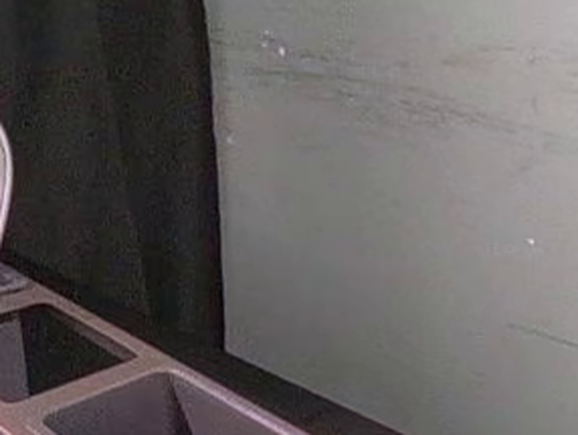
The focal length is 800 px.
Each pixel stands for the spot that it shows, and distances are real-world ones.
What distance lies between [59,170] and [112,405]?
0.782m

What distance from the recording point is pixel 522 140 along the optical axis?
74.4 cm

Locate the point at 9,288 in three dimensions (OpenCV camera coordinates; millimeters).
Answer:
(-106, 27, 309)

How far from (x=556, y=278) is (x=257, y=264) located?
1.362 feet

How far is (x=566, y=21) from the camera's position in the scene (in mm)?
691

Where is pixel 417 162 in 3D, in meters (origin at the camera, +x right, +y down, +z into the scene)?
(0.134, -0.056, 0.831)

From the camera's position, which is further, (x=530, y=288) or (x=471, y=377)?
(x=471, y=377)

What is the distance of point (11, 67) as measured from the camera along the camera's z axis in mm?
916

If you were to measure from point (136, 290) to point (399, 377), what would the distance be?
0.378m

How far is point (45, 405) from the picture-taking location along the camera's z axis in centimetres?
23.0

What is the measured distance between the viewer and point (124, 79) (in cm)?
96.9

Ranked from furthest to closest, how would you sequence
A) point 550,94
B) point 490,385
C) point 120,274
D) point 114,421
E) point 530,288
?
point 120,274 > point 490,385 > point 530,288 > point 550,94 > point 114,421

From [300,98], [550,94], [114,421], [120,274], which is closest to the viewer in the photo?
[114,421]

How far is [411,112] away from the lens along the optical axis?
2.693 feet

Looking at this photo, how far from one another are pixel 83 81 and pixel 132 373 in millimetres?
761

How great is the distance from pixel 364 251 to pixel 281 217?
128 millimetres

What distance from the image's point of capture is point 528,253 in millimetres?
765

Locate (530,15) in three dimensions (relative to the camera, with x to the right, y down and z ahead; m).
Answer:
(0.216, -0.179, 0.712)

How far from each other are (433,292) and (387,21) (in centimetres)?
28.6

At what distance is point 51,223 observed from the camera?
1.002 meters

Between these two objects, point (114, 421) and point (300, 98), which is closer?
point (114, 421)

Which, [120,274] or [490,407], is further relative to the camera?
[120,274]

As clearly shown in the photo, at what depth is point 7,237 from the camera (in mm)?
972
